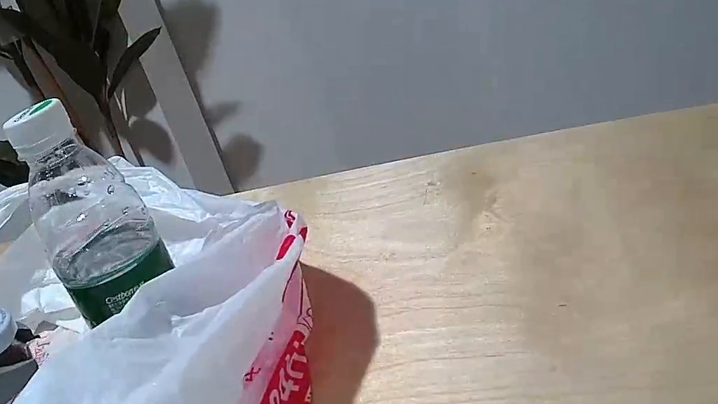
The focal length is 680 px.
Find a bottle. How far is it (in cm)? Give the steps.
Pixel: (102, 244)
Opposite edges: (37, 231), (125, 183)
Span in the image = sqrt((125 - 37)^2 + (231 - 183)^2) = 100 px
Physical span ≈ 5.2 cm
Distance = focal length * physical span / span in the image = 680 * 5.2 / 100 = 35.4 cm
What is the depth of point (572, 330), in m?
0.339
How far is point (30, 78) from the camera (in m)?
1.597
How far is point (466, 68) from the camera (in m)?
1.577
